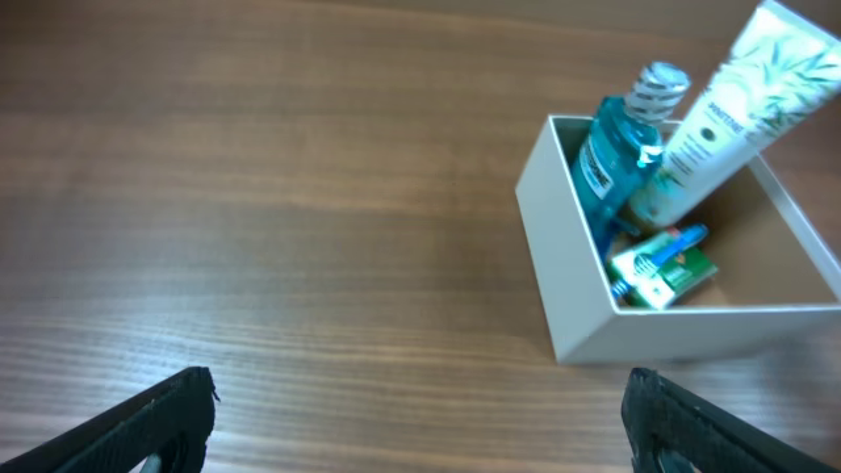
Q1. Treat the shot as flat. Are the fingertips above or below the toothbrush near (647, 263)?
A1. In the shot, the fingertips are below the toothbrush near (647, 263).

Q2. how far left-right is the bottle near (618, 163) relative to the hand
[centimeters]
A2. Close to 15.0 centimeters right.

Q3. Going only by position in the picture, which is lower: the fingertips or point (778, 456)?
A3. Point (778, 456) is lower in the picture.

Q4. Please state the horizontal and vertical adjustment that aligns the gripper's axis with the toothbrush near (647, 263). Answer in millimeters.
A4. Shift 201 millimeters right and 114 millimeters down.

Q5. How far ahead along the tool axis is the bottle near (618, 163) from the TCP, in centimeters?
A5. Looks like 24.4 centimeters.

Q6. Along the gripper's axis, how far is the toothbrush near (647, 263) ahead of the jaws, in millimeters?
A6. About 258 millimeters, forward only.

